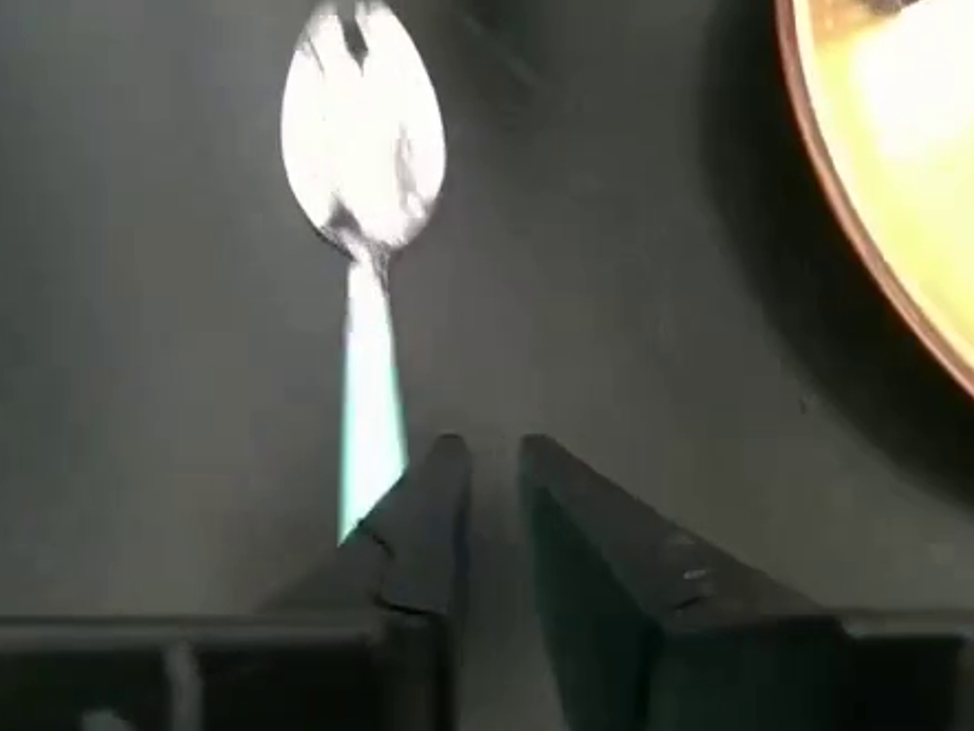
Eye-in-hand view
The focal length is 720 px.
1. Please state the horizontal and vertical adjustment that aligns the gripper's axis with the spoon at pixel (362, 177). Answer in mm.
left 27 millimetres / up 35 millimetres
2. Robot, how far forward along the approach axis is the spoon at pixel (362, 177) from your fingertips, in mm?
83 millimetres
